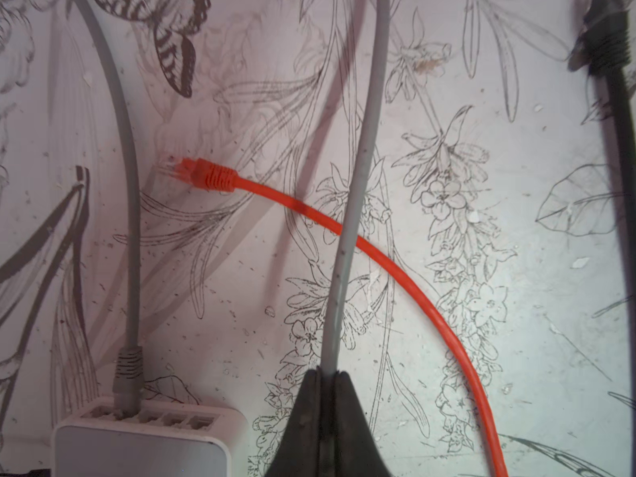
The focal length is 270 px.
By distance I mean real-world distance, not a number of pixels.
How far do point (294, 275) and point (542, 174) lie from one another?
0.14 metres

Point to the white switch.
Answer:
[140,445]

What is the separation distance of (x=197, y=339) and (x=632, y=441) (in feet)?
0.76

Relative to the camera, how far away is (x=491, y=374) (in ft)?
0.46

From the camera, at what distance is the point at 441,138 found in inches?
5.48

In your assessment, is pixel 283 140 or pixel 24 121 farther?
pixel 24 121

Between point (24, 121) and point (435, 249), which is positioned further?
point (24, 121)

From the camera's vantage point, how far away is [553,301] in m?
0.13

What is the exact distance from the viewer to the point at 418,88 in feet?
0.46

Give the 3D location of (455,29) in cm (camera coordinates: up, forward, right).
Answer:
(10.2, 13.6, 7.2)

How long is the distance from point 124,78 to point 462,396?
25.7 centimetres

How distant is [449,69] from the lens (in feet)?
0.45

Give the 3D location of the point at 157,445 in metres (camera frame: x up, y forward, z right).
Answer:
(-0.101, 0.146, -0.083)

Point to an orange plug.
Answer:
[206,176]

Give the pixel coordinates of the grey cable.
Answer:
(356, 207)

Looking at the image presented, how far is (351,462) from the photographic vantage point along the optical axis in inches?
2.30

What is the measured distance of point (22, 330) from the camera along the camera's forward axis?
0.18 metres

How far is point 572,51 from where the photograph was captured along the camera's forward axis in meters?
0.13

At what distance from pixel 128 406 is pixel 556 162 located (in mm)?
258
